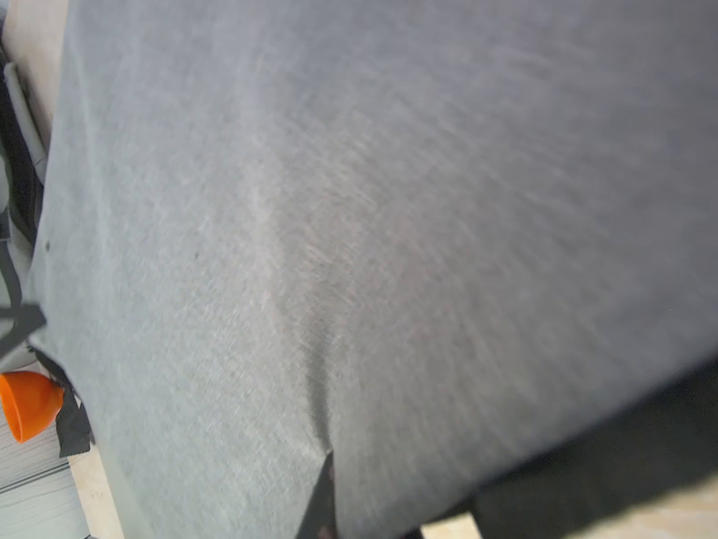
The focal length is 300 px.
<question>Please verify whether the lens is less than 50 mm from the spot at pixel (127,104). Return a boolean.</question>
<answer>False</answer>
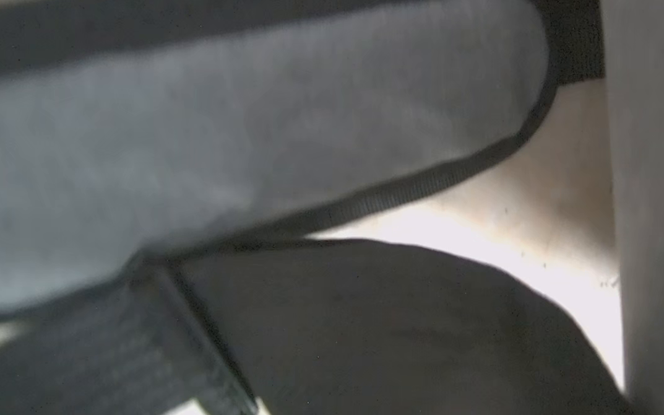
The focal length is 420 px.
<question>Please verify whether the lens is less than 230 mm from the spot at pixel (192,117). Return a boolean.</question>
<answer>True</answer>
